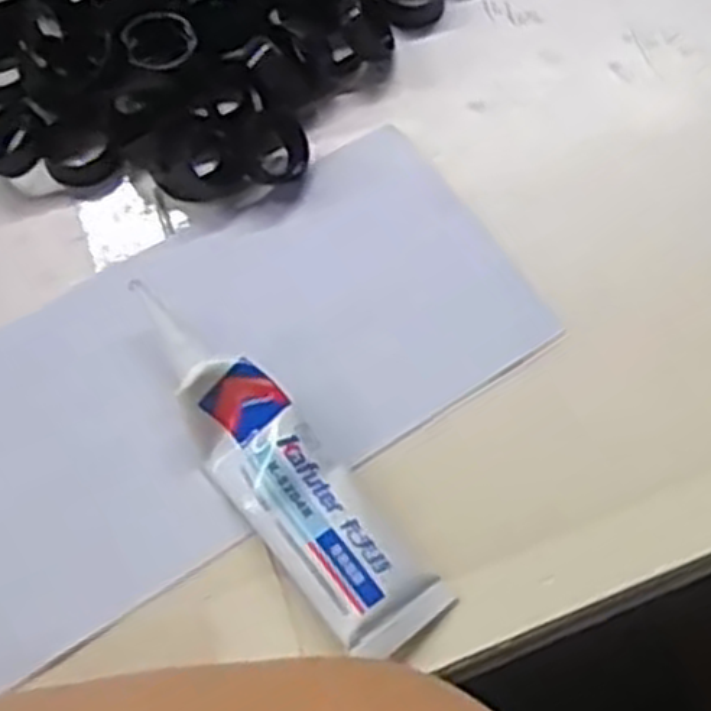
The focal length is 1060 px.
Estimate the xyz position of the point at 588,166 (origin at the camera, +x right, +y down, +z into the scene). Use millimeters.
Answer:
(96, -77, 424)

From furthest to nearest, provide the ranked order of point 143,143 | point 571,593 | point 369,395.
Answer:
point 143,143 > point 369,395 > point 571,593

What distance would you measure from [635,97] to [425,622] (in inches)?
9.34

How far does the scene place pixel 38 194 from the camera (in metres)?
0.42

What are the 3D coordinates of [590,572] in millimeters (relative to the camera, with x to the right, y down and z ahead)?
(76, 70, 345)

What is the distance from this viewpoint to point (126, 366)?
378 mm

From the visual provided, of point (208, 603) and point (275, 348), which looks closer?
point (208, 603)

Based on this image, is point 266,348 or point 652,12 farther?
point 652,12

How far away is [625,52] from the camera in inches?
17.60

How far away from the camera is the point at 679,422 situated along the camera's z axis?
0.37 meters

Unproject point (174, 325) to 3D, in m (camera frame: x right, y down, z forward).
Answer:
(-0.062, -0.011, 0.383)

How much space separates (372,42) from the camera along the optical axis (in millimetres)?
441

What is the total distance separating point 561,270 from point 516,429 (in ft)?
0.24

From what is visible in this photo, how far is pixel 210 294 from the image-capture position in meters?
0.39

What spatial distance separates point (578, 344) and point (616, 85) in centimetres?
13.0

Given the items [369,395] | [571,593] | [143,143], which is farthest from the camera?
[143,143]

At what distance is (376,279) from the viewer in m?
0.40

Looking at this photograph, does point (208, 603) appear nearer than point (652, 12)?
Yes

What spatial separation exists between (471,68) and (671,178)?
0.10m

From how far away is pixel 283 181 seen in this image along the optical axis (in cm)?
41.8

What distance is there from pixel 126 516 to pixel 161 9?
7.99 inches

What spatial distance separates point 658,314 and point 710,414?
0.04 meters

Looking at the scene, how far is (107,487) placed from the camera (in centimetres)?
36.3
